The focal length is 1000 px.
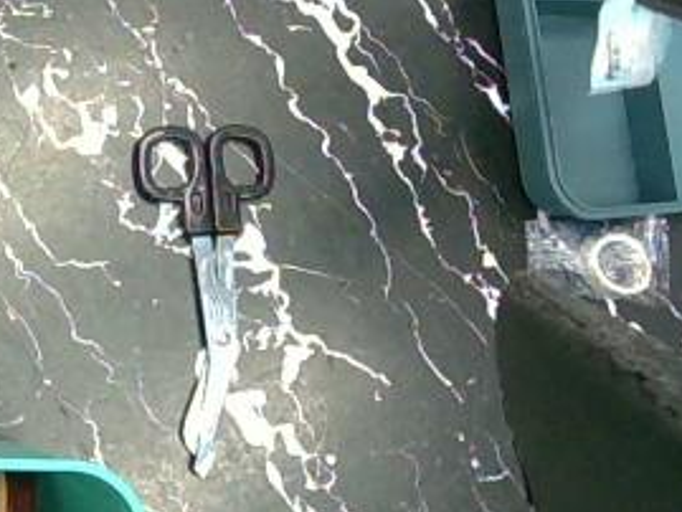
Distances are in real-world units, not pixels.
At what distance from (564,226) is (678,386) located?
39.6 cm

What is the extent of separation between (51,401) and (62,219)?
7.2cm

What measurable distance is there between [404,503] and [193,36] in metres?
0.223

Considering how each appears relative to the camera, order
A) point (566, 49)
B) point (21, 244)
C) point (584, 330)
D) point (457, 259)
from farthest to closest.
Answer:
point (566, 49), point (457, 259), point (21, 244), point (584, 330)

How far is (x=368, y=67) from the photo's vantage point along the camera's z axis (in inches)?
18.28

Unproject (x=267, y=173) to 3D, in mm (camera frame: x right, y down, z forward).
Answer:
(-32, -36, 432)

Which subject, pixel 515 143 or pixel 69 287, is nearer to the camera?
pixel 69 287

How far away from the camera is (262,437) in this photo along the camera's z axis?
0.423 meters

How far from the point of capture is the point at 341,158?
0.453 m

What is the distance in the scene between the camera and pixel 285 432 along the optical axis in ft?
1.404

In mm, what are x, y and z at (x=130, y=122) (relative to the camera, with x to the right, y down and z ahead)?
(-88, -56, 407)

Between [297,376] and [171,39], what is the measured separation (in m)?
0.155

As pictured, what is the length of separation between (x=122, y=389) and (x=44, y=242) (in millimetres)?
67

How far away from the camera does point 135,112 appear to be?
0.409 metres

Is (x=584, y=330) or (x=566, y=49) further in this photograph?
(x=566, y=49)

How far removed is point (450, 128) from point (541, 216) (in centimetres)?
6.2

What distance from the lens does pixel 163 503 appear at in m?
0.400

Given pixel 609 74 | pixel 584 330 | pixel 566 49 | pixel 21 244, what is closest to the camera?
pixel 584 330

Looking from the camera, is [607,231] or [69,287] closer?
[69,287]

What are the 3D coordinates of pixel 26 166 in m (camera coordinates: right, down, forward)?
(-0.126, -0.036, 0.385)

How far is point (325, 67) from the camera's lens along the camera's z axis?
0.454 meters

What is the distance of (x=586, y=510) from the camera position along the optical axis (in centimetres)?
11.9

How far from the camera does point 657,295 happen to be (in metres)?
0.531
